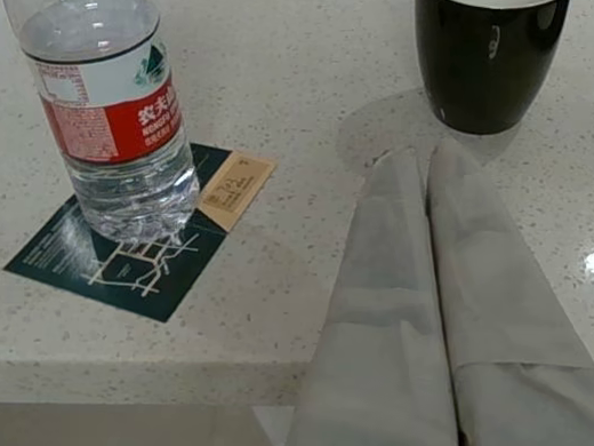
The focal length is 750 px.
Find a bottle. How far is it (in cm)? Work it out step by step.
Location: (82, 12)
Edges: (19, 43), (152, 3)
Apparent span = sqrt((152 - 19)^2 + (43 - 3)^2) = 139 px
Physical span: about 5.8 cm
Depth = focal length * physical span / apparent span = 750 * 5.8 / 139 = 31.3 cm
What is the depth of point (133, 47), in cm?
32.5
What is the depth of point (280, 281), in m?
0.381
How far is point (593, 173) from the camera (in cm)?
44.4
